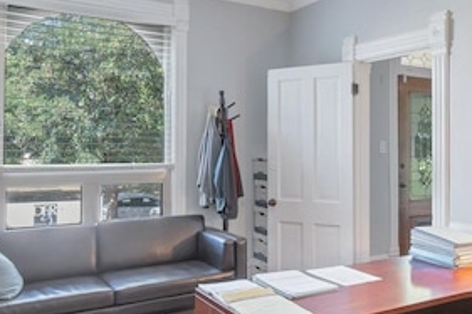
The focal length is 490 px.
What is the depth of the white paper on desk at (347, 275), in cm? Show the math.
Endpoints: (311, 275), (377, 276)
Real span ≈ 29.6 cm
Span in pixels = √((377 - 311)² + (276 - 275)²) = 66 px
Depth = focal length · real span / span in pixels = 490 · 29.6 / 66 = 219.8 cm
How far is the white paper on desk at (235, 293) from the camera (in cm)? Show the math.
Endpoints: (196, 288), (273, 293)
Real span ≈ 29.8 cm
Span in pixels = √((273 - 196)² + (293 - 288)²) = 77 px
Depth = focal length · real span / span in pixels = 490 · 29.8 / 77 = 189.6 cm
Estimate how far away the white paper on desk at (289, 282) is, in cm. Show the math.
Endpoints: (258, 284), (335, 284)
Real span ≈ 31.7 cm
Span in pixels = 335 - 258 = 77 px
Depth = focal length · real span / span in pixels = 490 · 31.7 / 77 = 201.7 cm
